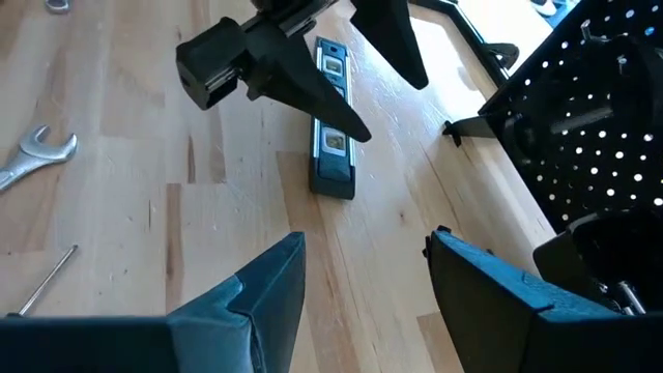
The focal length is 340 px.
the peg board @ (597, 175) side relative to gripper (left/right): Right.
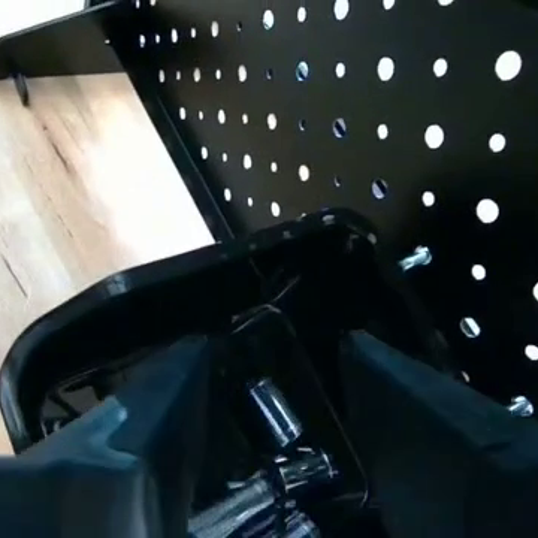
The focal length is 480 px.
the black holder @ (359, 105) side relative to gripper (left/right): Right.
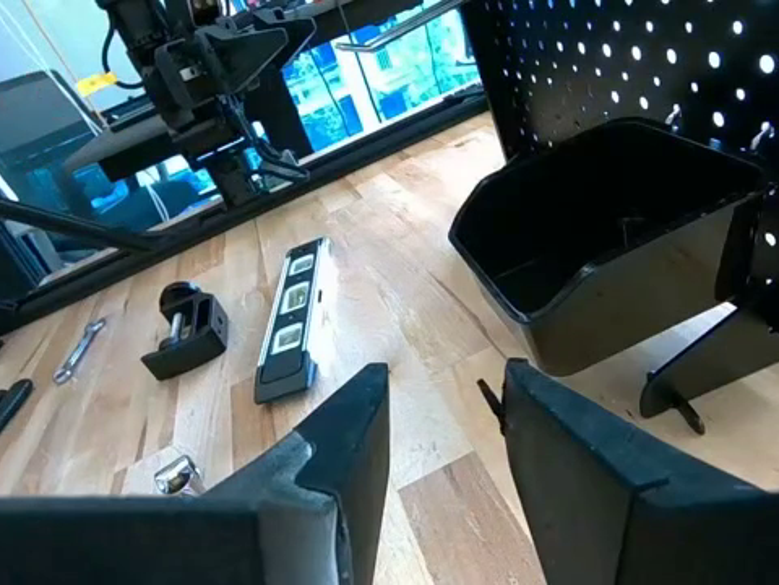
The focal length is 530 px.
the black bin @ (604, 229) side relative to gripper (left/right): Right.
